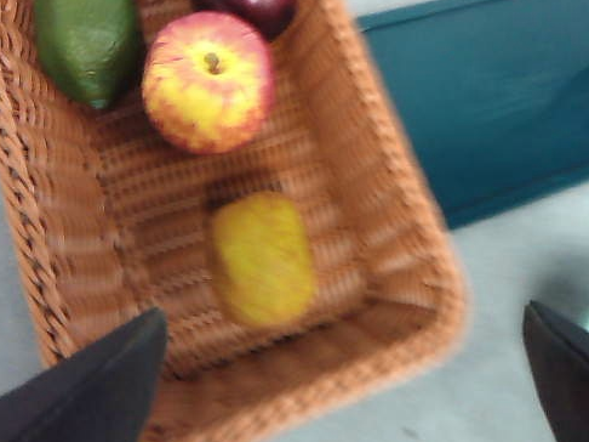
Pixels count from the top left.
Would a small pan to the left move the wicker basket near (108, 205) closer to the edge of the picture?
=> No.
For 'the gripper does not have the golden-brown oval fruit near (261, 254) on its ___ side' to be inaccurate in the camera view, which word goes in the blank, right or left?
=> Left.
